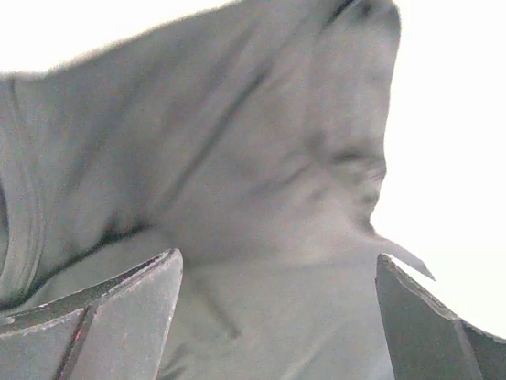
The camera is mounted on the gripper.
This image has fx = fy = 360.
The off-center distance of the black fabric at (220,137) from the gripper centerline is 36 millimetres to the left.
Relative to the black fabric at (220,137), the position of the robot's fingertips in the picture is lower.
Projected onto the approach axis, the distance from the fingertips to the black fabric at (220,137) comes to 87 millimetres.
